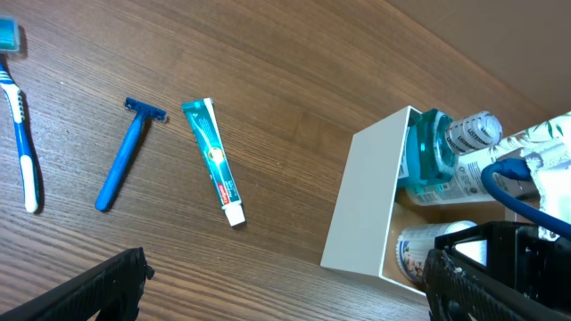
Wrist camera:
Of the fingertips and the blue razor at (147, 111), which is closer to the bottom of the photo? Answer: the fingertips
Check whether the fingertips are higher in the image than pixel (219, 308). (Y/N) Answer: Y
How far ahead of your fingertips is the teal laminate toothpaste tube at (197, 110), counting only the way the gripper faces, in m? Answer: 0.238 metres
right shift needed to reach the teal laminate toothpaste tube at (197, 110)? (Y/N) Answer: N
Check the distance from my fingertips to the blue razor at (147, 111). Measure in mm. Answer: 256 millimetres
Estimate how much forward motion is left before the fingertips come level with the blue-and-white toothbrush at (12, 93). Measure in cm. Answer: 18.2 centimetres
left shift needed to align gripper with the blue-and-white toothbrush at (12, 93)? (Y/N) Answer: Y
